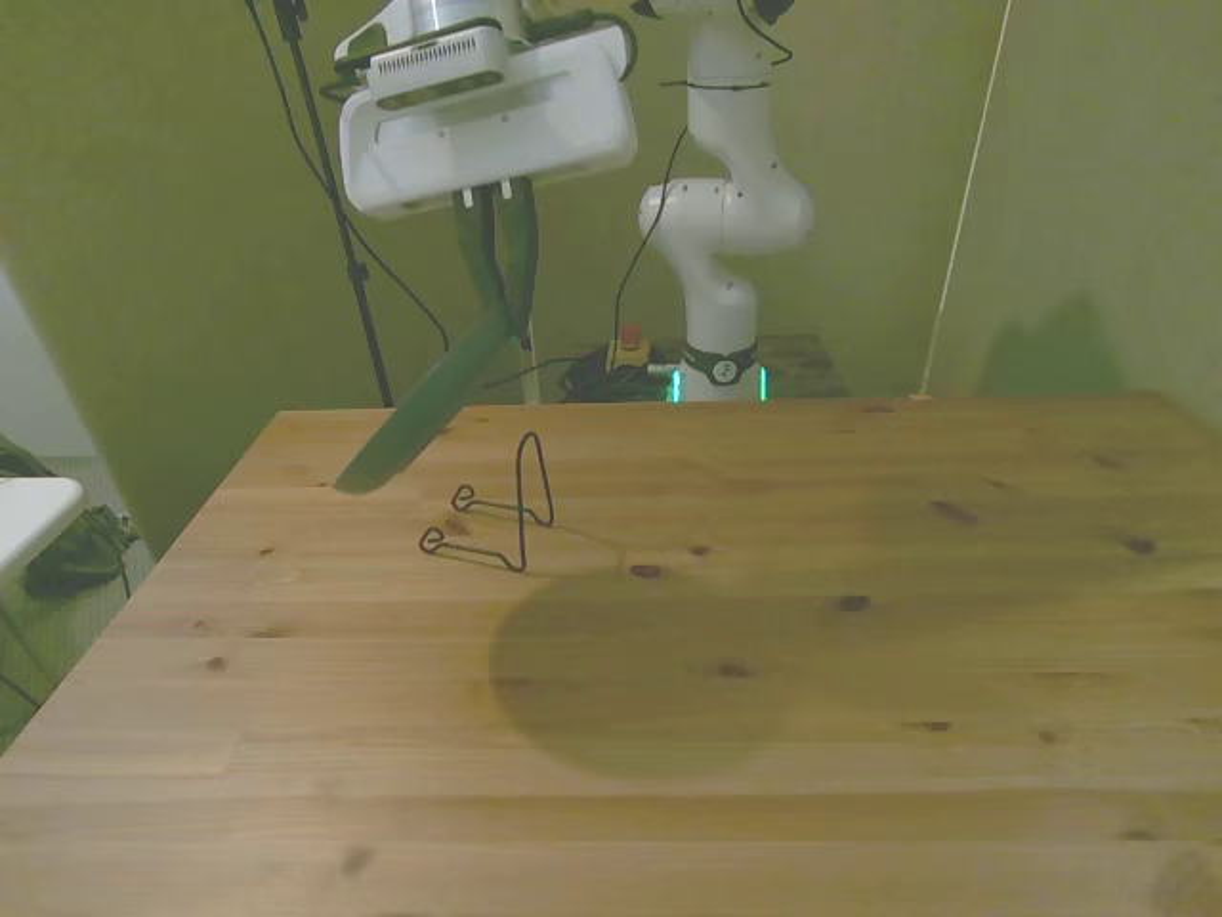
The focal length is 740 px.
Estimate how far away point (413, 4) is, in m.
0.454
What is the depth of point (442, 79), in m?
0.475
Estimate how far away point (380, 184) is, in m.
0.497
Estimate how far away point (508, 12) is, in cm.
45.8
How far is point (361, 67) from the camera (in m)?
0.480
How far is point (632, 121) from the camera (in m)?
0.470
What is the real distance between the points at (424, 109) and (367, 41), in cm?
5.2
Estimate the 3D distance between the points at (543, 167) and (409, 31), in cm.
11.2
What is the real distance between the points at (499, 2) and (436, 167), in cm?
10.4
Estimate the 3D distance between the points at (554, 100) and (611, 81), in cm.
3.8
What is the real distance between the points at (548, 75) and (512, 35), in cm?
3.7
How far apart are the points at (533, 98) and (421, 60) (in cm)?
8.3
